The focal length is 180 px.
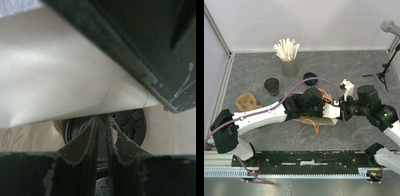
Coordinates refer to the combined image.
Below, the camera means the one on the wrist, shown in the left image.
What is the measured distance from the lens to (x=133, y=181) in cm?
3.5

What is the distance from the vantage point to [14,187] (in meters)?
0.030

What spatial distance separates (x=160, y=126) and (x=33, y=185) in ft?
0.862

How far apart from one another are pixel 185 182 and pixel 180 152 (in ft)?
0.856

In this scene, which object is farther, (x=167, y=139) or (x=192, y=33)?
(x=167, y=139)

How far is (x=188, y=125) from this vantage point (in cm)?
24.9

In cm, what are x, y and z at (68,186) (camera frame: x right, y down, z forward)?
(-0.6, 1.9, 3.8)

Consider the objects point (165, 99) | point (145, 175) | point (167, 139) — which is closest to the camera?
point (145, 175)

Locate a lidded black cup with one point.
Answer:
(130, 122)

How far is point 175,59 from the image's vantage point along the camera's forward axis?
1.57 inches

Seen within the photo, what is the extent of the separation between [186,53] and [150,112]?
0.243 m

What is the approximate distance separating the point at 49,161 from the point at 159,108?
255mm

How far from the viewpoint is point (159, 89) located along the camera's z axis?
0.046 metres

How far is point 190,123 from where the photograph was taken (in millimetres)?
248

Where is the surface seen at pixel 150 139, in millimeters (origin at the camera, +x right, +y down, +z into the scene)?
(84, 65, 277)

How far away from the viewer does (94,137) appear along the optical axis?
99 millimetres

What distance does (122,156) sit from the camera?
7.2 cm

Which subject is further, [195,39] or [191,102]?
[191,102]
